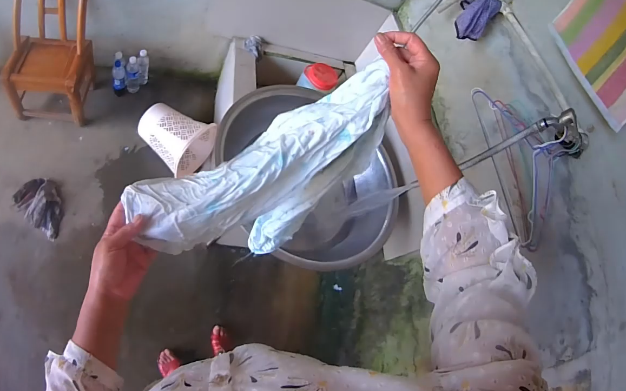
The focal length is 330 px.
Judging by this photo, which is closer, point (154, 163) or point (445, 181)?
point (445, 181)

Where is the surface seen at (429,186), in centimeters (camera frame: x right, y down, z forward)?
(14.7, -0.7, 40.3)

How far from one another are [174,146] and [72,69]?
0.55 metres

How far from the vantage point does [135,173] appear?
1316 mm

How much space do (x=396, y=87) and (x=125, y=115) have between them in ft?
4.77

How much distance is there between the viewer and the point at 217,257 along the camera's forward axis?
4.588 ft

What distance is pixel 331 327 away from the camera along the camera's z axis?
4.944 feet

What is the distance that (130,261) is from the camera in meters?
0.39

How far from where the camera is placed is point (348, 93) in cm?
45.4

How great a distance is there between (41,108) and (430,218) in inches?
64.27

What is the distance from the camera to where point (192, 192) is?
41.3cm

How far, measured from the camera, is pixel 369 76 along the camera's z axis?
417 mm

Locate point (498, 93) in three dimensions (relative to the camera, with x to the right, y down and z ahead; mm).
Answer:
(610, -290, 919)

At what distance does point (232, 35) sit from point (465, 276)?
4.700 feet

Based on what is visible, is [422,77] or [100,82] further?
[100,82]

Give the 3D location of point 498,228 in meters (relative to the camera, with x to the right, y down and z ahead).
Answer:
(0.219, 0.046, 0.348)

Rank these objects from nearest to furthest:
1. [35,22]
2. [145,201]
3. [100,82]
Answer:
[145,201]
[35,22]
[100,82]

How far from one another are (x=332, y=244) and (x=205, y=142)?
753mm

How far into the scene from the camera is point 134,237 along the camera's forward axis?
39.3cm

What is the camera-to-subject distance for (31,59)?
0.94 metres

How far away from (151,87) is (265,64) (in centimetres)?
60.9

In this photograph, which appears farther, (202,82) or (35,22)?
(202,82)

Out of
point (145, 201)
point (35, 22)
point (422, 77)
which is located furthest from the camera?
point (35, 22)
